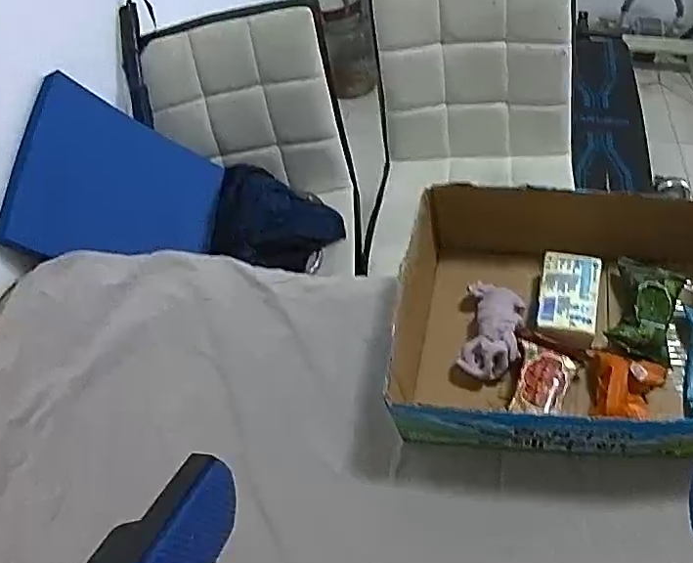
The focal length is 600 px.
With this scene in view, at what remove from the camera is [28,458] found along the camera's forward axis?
1.983 feet

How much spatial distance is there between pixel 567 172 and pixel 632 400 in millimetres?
748

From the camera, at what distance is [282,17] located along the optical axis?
0.998 meters

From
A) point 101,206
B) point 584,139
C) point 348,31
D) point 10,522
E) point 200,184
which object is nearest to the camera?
point 10,522

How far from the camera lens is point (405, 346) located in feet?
1.792

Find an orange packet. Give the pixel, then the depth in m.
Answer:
(617, 384), 0.489 m

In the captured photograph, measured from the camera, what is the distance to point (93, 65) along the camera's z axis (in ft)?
3.135

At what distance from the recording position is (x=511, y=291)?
58.6cm

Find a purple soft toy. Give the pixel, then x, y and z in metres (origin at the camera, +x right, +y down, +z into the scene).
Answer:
(492, 328), at (0.139, 0.046, 0.562)

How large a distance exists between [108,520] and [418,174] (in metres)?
0.898

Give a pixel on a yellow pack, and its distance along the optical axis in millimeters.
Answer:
[568, 291], 567 millimeters

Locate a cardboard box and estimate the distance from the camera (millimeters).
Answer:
(416, 299), 592 millimeters

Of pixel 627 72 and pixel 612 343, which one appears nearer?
pixel 612 343

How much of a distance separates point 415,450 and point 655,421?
0.224 meters

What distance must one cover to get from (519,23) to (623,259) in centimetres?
59.9

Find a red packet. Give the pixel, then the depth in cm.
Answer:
[541, 384], 52.3 cm

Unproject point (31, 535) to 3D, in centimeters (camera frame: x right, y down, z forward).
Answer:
(-35.3, 26.6, 54.4)

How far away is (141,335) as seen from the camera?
0.690 m

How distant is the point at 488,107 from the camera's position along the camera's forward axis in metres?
1.119

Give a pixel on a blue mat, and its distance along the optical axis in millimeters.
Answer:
(104, 177), 910 millimeters

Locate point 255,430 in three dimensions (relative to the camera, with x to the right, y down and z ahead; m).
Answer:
(-0.095, 0.149, 0.591)

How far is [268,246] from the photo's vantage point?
109.4 centimetres

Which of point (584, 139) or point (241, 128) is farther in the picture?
point (584, 139)
